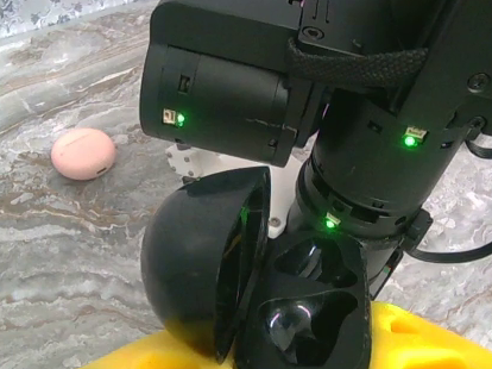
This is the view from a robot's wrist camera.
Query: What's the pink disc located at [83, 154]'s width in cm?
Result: Probably around 5 cm.
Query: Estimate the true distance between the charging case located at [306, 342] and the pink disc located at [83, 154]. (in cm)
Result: About 35 cm apart.
